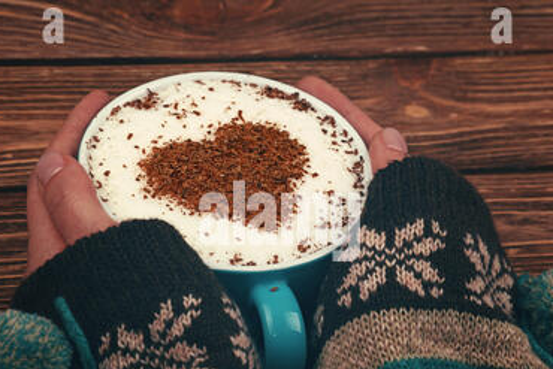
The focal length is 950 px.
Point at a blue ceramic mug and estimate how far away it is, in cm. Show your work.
Position in the image: (268, 281)
Opposite edges: (199, 72), (304, 368)
Apparent span = sqrt((304 - 199)^2 + (368 - 72)^2) = 314 px
Real span ≈ 12.0 cm
Distance = focal length * real span / apparent span = 950 * 12.0 / 314 = 36.3 cm
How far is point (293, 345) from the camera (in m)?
0.359
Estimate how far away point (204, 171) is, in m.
0.381
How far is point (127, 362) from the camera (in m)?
0.351
